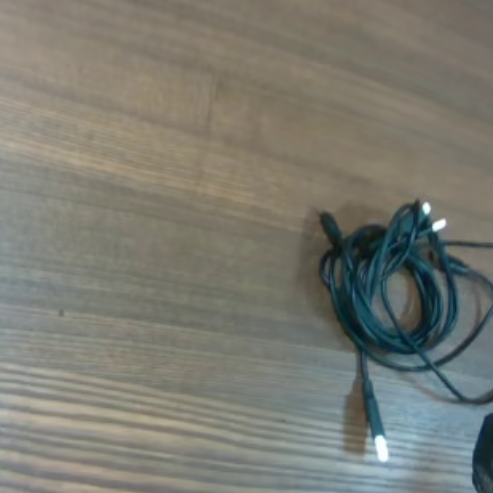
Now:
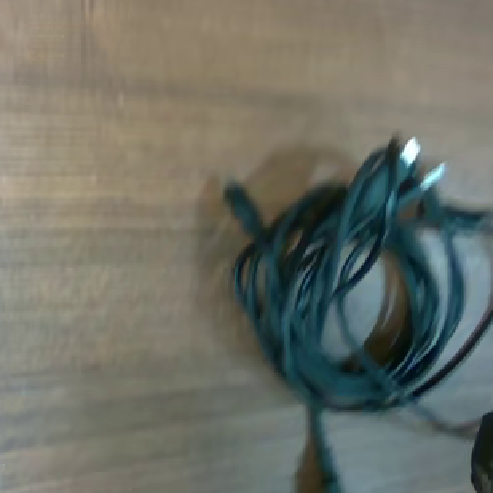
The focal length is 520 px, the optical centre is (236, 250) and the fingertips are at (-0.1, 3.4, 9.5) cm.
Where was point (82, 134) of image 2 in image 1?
[248, 172]
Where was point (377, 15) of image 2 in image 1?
[410, 144]
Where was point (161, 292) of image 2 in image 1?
[279, 263]
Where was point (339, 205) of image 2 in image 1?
[382, 233]
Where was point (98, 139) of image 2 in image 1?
[256, 176]
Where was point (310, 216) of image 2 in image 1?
[363, 240]
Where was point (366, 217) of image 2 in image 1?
[398, 239]
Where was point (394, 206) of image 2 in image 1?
[415, 235]
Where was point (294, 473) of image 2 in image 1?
[346, 394]
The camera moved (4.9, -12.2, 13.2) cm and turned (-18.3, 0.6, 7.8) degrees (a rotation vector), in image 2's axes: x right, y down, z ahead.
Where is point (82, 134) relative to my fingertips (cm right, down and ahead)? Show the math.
In image 1: (248, 172)
Lens distortion: small
Without the rotation = (248, 172) rotated by (18.3, -0.6, -7.8) degrees = (219, -13)
Shift in y = -13 − 134 = -147 px
Pixels from centre = -13 − 250 = -263 px
Depth = (focal length × move down − pixels from centre × move ahead) ÷ shift = (520 × (-12.2) − (-263) × 13.2) ÷ (-147) = (-6344 − (-3471.6)) ÷ (-147) = -2872.4 ÷ (-147) = 19.5 cm
Right of the camera = (x − centre x) × depth ÷ focal length = (82 − 236) × 19.5 ÷ 520 = -5.8 cm
Down from the camera = (y − centre y) × depth ÷ focal length = (134 − 250) × 19.5 ÷ 520 = -4.3 cm
From the fingertips = (right, down, depth) − fingertips = (-5.8, -4.3, 19.5) − (-0.1, 3.4, 9.5) = (-5.7, -7.7, 10.0) cm
Would the fingertips close on that exact spot? no
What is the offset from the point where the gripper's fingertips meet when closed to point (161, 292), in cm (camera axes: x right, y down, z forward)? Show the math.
In image 1: (279, 263)
Lens distortion: small
Without the rotation = (279, 263) rotated by (18.3, -0.6, -7.8) degrees = (265, 87)
Shift in y = 87 − 292 = -205 px
Pixels from centre = 87 − 250 = -163 px
Depth = (focal length × move down − pixels from centre × move ahead) ÷ shift = (520 × (-12.2) − (-163) × 13.2) ÷ (-205) = (-6344 − (-2151.6)) ÷ (-205) = -4192.4 ÷ (-205) = 20.5 cm
Right of the camera = (x − centre x) × depth ÷ focal length = (161 − 236) × 20.5 ÷ 520 = -3.0 cm
Down from the camera = (y − centre y) × depth ÷ focal length = (292 − 250) × 20.5 ÷ 520 = 1.7 cm
From the fingertips = (right, down, depth) − fingertips = (-3.0, 1.7, 20.5) − (-0.1, 3.4, 9.5) = (-2.9, -1.7, 11.0) cm
Would the fingertips close on that exact spot? no
